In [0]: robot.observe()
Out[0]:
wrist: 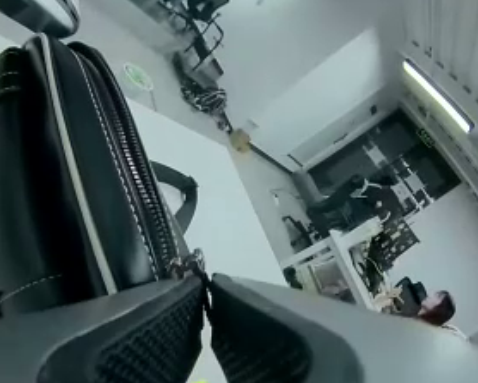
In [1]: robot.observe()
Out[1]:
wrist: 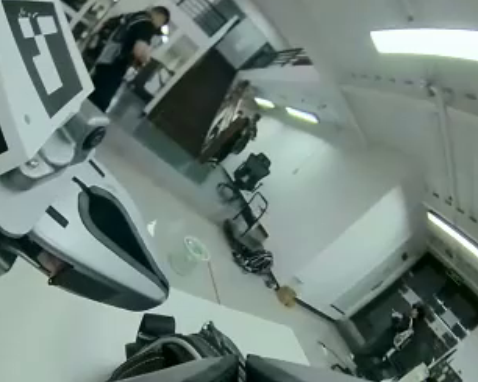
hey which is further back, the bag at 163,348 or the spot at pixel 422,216 The spot at pixel 422,216.
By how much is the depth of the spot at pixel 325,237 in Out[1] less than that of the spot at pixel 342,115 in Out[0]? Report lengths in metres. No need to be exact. 0.9 m.
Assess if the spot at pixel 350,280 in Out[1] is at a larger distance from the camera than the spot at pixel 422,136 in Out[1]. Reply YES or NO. YES.
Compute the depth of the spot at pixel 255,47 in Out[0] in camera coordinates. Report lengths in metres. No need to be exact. 3.4 m.
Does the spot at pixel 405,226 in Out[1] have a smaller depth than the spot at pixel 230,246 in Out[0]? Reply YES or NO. NO.
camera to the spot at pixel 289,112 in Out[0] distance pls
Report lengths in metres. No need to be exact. 3.5 m.
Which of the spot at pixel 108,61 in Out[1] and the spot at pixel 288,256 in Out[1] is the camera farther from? The spot at pixel 288,256 in Out[1].
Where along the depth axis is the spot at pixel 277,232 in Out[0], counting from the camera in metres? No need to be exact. 3.0 m.
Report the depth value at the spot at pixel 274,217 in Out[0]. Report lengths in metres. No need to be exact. 3.2 m.
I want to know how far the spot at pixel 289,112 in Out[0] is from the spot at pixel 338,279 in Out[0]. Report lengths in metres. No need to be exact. 2.2 m.
